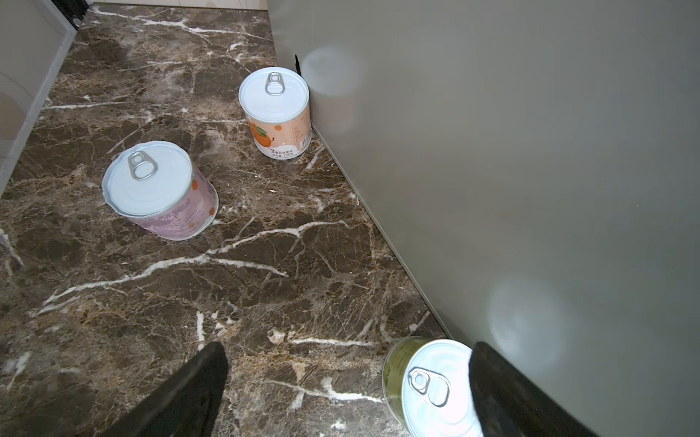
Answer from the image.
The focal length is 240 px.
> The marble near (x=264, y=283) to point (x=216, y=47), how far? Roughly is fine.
roughly 14 inches
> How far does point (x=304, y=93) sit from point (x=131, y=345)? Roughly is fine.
roughly 11 inches
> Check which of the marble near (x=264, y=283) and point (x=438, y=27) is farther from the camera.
the marble near (x=264, y=283)
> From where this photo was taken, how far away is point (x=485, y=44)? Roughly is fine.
roughly 4 inches
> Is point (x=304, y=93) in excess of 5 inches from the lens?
yes
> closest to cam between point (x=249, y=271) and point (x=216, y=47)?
point (x=249, y=271)
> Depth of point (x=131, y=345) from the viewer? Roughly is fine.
roughly 9 inches
